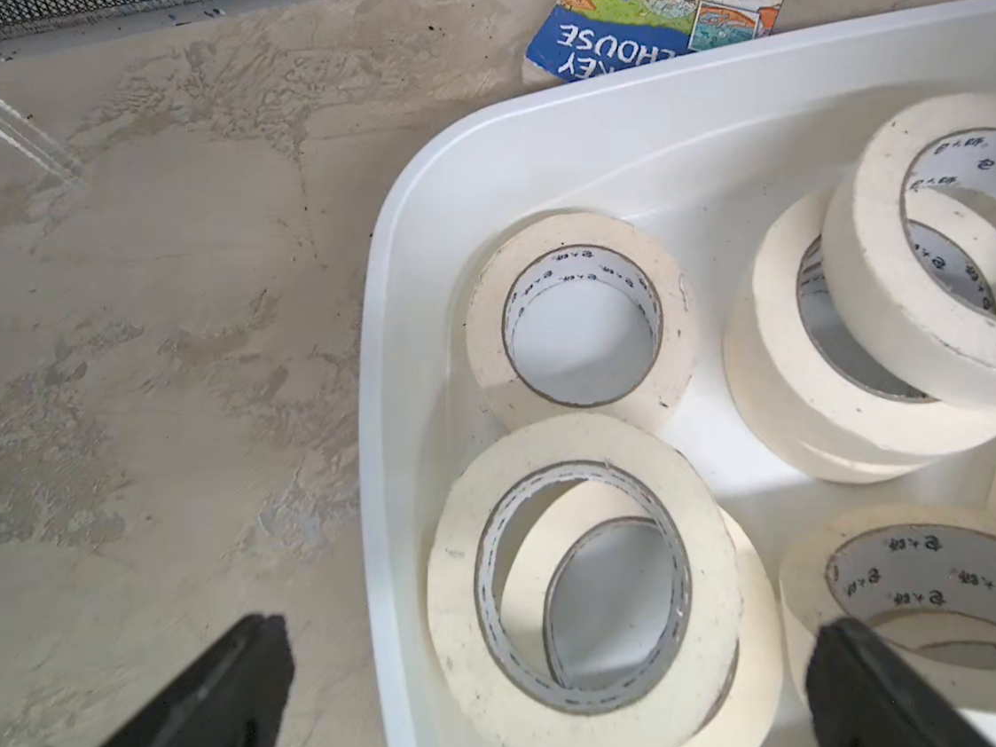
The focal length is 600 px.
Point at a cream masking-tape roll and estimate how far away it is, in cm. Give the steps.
Position in the image: (591, 736)
Edges: (438, 657), (729, 538)
Apparent size = √((729 − 438)² + (657 − 538)²) = 314 px
Actual size ≈ 11.2 cm
Depth = focal length × actual size ÷ apparent size = 600 × 11.2 ÷ 314 = 21.4 cm
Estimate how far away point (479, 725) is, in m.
0.203
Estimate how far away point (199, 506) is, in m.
0.310
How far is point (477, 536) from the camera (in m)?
0.226
